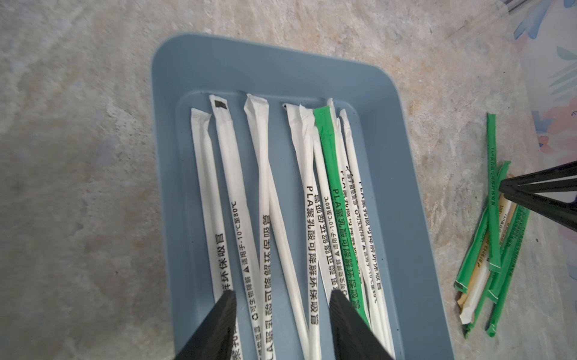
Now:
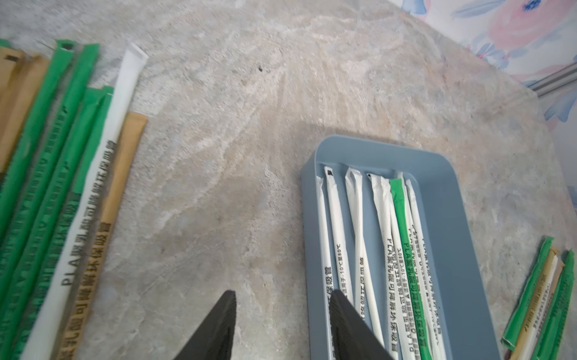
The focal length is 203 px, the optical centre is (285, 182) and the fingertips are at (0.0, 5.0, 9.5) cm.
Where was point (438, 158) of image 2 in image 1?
[374, 75]
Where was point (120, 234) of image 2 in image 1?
out of view
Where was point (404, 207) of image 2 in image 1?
[335, 144]
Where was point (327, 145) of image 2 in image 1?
[193, 52]
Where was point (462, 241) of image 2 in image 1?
[406, 179]
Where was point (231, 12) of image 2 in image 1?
out of view
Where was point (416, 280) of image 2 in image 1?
[350, 232]
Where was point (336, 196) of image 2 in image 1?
[230, 137]
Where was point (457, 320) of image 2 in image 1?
[402, 270]
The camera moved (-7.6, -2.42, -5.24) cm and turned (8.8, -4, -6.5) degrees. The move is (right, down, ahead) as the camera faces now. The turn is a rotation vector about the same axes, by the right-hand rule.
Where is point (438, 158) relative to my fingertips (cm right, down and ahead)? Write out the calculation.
Same point in image 1: (374, 75)
Lens distortion: small
Without the rotation = (374, 75) rotated by (-8.8, 4, 6.5) degrees = (395, 120)
Parallax in x = 395 - 438 = -43 px
Pixels from centre = 395 - 285 = 110 px
Depth = (focal length × move right - pixels from centre × move ahead) / parallax = (203 × (-7.6) - 110 × (-5.24)) / (-43) = (-1542.8 - (-576.4)) / (-43) = -966.4 / (-43) = 22.5 cm
Right of the camera = (x - centre x) × depth / focal length = (438 - 285) × 22.5 / 203 = 17.0 cm
Down from the camera = (y - centre y) × depth / focal length = (158 - 182) × 22.5 / 203 = -2.7 cm
Offset = (right, down, depth) - fingertips = (17.0, -2.7, 22.5) - (0.0, 5.0, 9.5) = (17.0, -7.7, 13.0) cm
Would the fingertips close on that exact spot? no
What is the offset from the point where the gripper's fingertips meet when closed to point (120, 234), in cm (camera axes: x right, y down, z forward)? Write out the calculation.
Same point in image 1: out of view, so can't triangulate
Depth by eye ≈ 13.9 cm
Right of the camera ≈ -11.3 cm
Down from the camera ≈ 3.4 cm
Offset = (right, down, depth) - fingertips = (-11.3, 3.4, 13.9) - (0.0, 5.0, 9.5) = (-11.3, -1.6, 4.4) cm
Would the fingertips close on that exact spot? no
